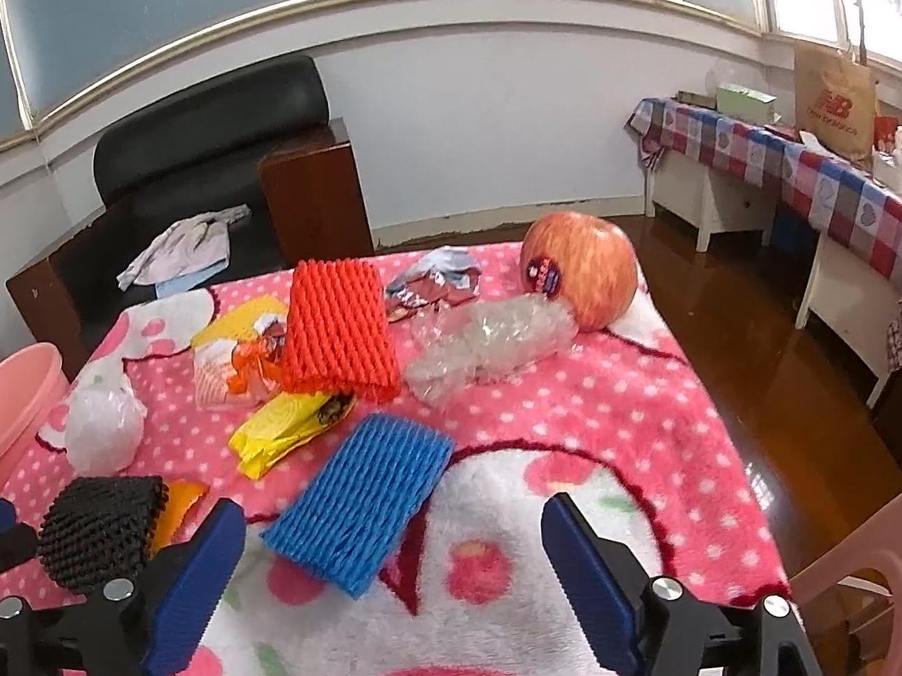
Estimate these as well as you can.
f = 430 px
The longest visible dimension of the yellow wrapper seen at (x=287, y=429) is 62 millimeters.
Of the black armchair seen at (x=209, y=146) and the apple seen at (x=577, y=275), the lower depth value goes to the apple.
